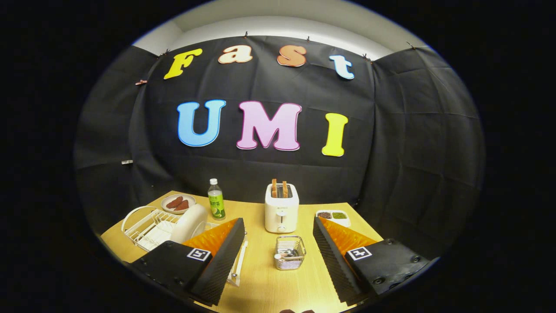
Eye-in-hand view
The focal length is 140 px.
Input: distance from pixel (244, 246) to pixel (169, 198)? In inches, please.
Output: 21.1
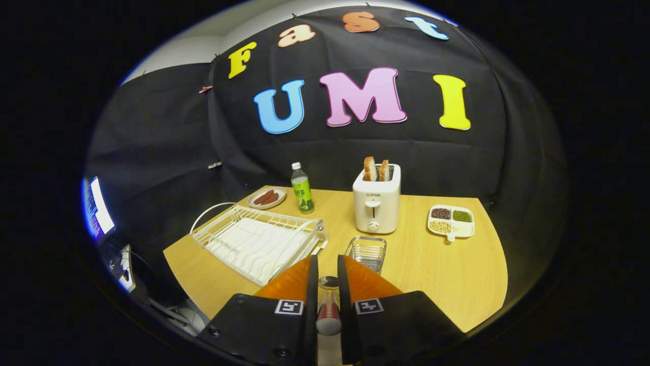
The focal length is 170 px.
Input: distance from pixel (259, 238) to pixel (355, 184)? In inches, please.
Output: 13.9
